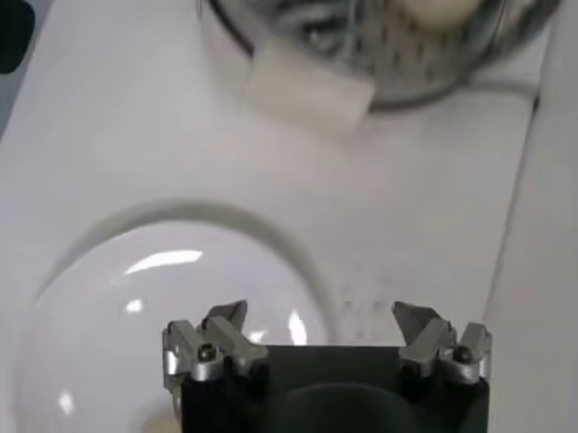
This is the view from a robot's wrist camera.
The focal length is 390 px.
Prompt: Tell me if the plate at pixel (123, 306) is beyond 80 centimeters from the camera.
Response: no

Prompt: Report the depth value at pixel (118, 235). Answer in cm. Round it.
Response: 40 centimeters

